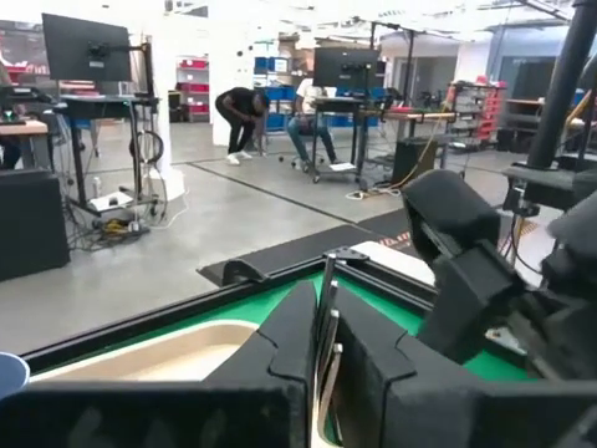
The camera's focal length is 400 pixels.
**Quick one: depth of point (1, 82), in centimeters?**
254.9 centimeters.

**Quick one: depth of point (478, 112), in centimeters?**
510.8 centimeters.

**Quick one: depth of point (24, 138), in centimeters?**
257.2 centimeters.

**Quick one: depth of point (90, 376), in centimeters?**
40.9 centimeters.

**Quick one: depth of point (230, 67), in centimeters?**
561.0 centimeters.

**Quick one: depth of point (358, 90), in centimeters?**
432.3 centimeters.

